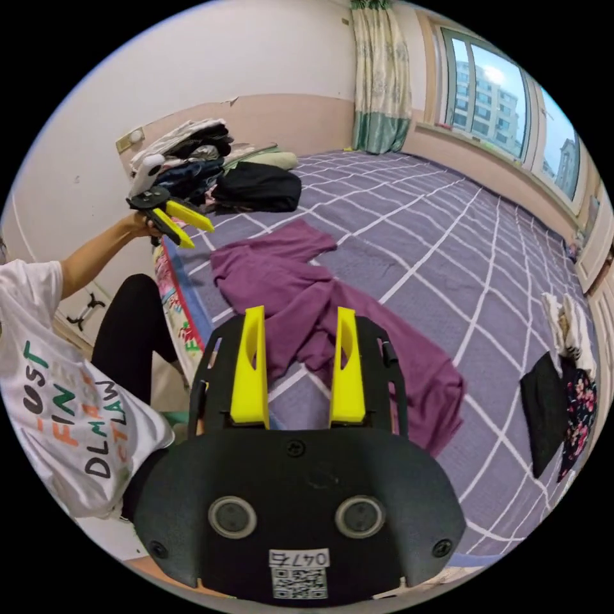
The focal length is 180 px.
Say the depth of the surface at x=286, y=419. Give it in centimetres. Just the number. 22.6
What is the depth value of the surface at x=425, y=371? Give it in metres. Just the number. 0.223
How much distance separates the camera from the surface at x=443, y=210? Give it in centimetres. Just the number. 54.8
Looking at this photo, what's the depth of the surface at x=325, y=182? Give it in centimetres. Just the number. 69.4
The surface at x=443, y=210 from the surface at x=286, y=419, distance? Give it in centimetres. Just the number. 88.9
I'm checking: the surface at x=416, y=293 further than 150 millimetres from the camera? Yep.
